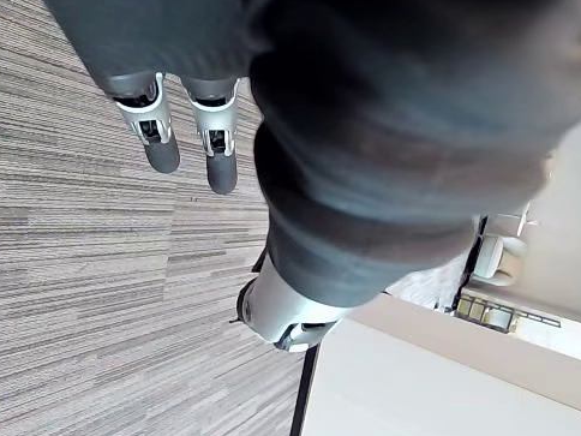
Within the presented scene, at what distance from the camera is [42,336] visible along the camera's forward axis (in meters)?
0.73

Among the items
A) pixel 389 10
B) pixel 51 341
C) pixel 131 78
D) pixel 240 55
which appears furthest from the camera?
pixel 51 341

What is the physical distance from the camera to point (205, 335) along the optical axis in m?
1.23

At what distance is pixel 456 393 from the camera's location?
1.39m

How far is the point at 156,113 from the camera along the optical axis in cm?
16.2

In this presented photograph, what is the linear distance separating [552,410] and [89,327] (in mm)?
1450

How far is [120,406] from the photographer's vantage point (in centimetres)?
97.5

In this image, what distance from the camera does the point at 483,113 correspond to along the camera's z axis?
65 mm

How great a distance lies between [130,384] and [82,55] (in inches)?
42.76

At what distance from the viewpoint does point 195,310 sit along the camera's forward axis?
1.14 metres

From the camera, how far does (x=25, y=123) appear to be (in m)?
0.61

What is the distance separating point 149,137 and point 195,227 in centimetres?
87.9

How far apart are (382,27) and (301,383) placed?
1.86m

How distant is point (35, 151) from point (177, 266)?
48.1 centimetres

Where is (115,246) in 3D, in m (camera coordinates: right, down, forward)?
(-0.404, 0.069, 0.826)

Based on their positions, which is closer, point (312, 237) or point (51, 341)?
point (312, 237)

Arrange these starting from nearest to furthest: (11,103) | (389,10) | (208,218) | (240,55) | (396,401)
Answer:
(389,10)
(240,55)
(11,103)
(208,218)
(396,401)

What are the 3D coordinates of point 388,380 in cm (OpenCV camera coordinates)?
(40.2, 67.2, 151.7)

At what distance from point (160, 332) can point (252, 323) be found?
878 mm

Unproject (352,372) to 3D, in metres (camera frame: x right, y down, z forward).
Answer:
(0.269, 0.678, 1.593)

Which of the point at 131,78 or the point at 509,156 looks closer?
the point at 509,156

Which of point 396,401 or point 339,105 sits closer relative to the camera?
point 339,105

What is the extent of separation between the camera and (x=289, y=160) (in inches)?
3.45
